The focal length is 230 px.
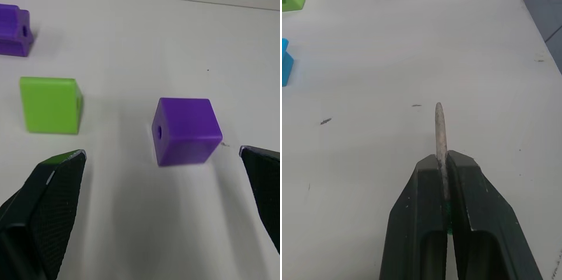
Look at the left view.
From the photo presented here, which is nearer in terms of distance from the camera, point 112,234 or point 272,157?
point 272,157

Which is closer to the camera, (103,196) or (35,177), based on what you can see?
(35,177)

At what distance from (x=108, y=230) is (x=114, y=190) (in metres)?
0.021

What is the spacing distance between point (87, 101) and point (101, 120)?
19mm

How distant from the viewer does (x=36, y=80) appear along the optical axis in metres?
0.117

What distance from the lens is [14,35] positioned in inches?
6.02

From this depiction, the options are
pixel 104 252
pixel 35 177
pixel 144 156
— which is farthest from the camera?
pixel 144 156

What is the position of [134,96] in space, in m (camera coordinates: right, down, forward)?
(-0.004, -0.032, 0.167)

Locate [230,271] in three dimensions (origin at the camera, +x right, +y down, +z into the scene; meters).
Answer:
(0.044, 0.064, 0.109)

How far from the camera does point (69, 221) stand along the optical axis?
0.082 meters

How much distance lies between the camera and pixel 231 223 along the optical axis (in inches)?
4.85

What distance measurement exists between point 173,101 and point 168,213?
0.060 m

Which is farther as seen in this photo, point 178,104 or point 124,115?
point 124,115

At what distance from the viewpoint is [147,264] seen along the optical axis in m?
0.105

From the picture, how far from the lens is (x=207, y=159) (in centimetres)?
14.5

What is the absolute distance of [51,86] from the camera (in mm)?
119

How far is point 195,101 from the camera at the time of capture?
12.8 centimetres

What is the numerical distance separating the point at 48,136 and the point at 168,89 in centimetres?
9.4

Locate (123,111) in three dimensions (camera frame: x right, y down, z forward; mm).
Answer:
(-11, -19, 158)

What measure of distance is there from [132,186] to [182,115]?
0.047 m

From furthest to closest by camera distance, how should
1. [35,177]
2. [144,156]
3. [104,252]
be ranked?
1. [144,156]
2. [104,252]
3. [35,177]

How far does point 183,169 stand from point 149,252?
0.173 ft

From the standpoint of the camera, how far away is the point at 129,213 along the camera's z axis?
4.65 inches
